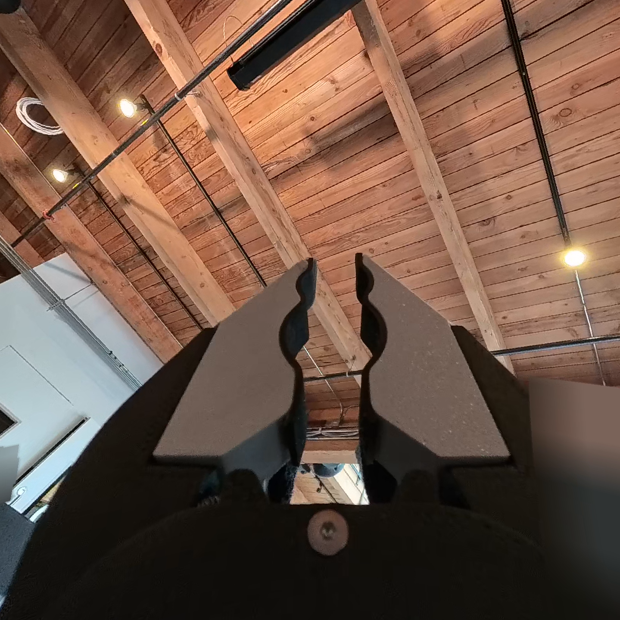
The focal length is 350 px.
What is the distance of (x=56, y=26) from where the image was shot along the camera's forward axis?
2766mm

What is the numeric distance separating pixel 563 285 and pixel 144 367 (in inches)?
182.44

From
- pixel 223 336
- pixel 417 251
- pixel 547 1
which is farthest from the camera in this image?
pixel 417 251

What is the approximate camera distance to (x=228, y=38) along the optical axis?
229.3 cm

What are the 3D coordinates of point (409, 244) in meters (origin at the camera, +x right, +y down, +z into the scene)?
(0.786, -0.512, 2.606)

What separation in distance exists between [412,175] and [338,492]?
4145 mm

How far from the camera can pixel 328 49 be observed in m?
2.062

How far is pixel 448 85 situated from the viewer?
1.907m

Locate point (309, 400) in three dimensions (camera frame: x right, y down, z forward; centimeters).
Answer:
(2.2, 107.8, 429.5)

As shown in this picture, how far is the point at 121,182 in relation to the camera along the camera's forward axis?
3.143 m

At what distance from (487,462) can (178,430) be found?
0.059 m

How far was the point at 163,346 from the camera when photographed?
177.86 inches

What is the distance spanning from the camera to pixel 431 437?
66 millimetres

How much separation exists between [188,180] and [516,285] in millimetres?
2858

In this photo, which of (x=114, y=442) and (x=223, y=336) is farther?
(x=223, y=336)

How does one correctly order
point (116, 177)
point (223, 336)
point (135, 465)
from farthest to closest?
point (116, 177) → point (223, 336) → point (135, 465)

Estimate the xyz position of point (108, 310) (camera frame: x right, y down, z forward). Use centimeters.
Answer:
(-246.5, -1.8, 454.3)

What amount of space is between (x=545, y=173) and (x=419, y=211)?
796 millimetres

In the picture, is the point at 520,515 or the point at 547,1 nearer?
the point at 520,515

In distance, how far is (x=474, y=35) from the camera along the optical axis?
172.5 cm

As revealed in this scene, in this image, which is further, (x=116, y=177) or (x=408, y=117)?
(x=116, y=177)

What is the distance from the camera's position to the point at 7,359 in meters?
3.888

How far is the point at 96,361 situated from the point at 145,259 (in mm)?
1448
